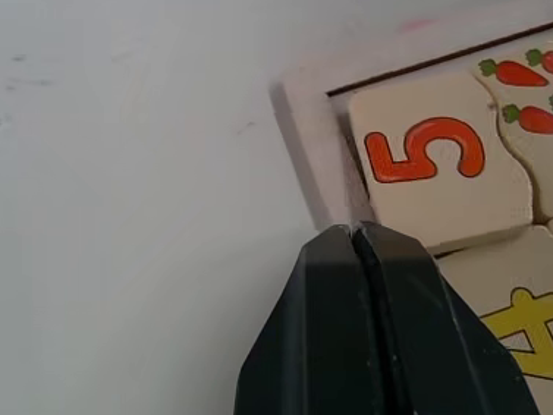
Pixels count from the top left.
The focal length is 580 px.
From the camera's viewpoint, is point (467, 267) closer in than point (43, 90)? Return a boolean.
True
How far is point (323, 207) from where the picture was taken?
~11.0 centimetres
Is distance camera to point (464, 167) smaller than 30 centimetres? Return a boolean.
True
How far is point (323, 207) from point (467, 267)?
~2.9 centimetres
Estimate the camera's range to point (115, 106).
~12.2 centimetres
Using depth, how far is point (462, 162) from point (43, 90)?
~8.9 centimetres
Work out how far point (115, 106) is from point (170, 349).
~5.2 centimetres
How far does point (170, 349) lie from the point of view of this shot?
~10.4 centimetres
